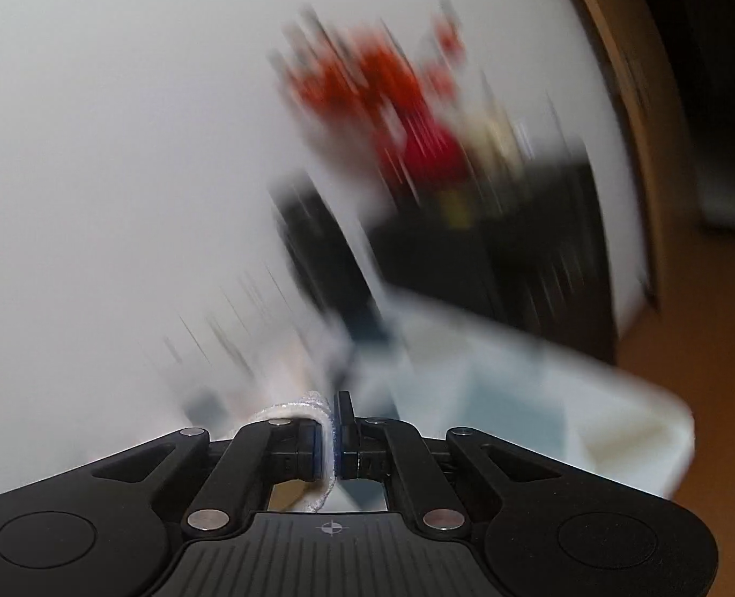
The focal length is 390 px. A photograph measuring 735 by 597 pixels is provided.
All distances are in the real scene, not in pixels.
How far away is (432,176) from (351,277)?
8.21 inches

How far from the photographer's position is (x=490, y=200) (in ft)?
1.673

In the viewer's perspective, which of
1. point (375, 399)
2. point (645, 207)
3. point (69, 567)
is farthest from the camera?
point (645, 207)

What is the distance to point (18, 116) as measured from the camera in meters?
0.401

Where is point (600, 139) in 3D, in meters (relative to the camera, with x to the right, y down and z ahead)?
(0.749, -0.500, 1.046)

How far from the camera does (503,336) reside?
0.485 metres

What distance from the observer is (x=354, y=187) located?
2.273 ft

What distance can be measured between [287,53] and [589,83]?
97.0cm

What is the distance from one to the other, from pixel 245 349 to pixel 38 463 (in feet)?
1.580

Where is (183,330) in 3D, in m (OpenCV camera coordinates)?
(-0.304, 0.052, 0.617)

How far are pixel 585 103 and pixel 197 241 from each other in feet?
3.733

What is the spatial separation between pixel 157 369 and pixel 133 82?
48.1 centimetres

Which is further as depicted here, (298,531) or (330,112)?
(330,112)

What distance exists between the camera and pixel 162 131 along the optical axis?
0.530 metres

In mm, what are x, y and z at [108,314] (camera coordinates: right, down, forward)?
(-418, 24, 555)

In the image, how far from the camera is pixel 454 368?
0.457 meters

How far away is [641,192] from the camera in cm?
122.1

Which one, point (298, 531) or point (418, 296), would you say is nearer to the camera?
point (298, 531)

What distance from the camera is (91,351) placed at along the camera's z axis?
0.550 metres

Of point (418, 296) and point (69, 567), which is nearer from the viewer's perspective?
point (69, 567)

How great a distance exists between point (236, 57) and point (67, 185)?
1.128ft

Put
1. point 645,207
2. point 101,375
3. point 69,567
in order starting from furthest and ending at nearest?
1. point 645,207
2. point 101,375
3. point 69,567

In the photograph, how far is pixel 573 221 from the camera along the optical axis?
0.565m
